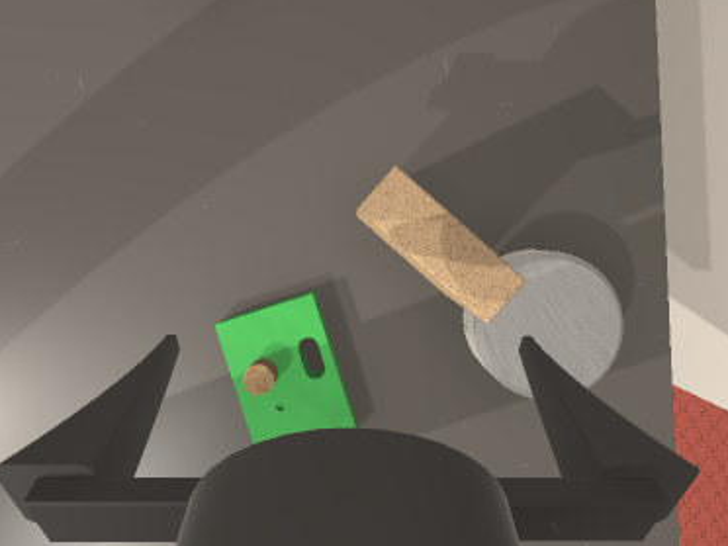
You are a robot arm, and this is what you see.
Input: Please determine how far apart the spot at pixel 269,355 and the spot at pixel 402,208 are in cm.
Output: roughly 14 cm
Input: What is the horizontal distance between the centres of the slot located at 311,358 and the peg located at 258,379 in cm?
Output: roughly 3 cm
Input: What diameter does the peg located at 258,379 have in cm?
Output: roughly 2 cm
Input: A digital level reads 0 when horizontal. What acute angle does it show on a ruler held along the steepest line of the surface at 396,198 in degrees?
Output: roughly 0 deg
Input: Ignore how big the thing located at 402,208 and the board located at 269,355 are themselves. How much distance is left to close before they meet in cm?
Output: roughly 5 cm
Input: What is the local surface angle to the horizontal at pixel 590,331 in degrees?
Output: roughly 0 deg
